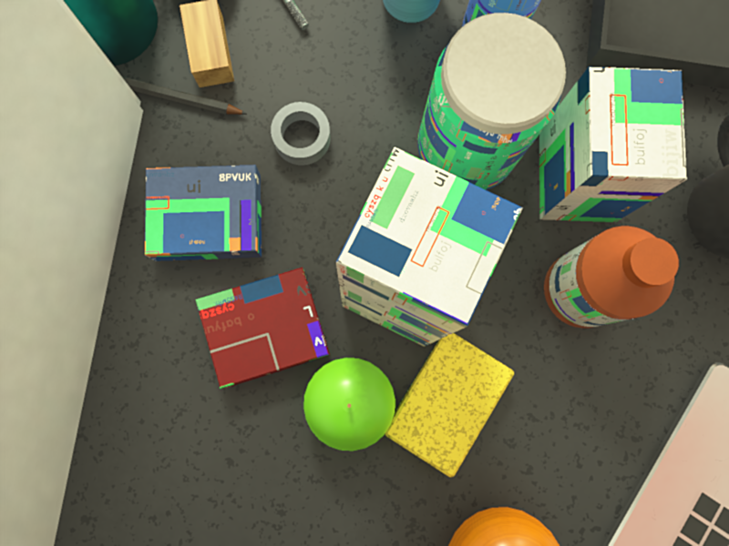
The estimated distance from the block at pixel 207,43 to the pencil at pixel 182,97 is 0.05m.
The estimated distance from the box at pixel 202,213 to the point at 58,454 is 0.21m.
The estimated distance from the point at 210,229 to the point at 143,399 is 0.14m.
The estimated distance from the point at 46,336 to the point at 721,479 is 0.50m.
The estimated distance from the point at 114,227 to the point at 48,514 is 0.22m.
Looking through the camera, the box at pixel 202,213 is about 0.51m away.
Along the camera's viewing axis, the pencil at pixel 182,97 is 0.55m out.
